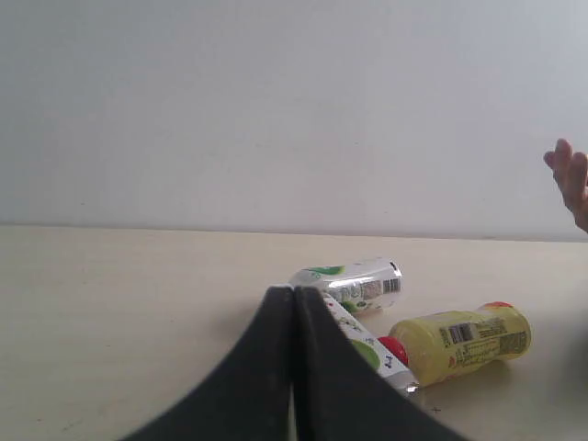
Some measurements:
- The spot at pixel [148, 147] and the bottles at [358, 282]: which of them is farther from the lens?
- The spot at pixel [148, 147]
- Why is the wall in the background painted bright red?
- The wall isn't bright red; it is a plain pale grey or white.
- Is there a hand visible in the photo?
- Yes, part of a hand can be seen at the right edge.
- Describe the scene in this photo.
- A few bottle-like or can-like containers lie on their sides on a light wooden-looking surface, in front of a plain pale wall. A dark, pointed gripper reaches in from the bottom of the view, and part of a person's hand shows at the right edge.
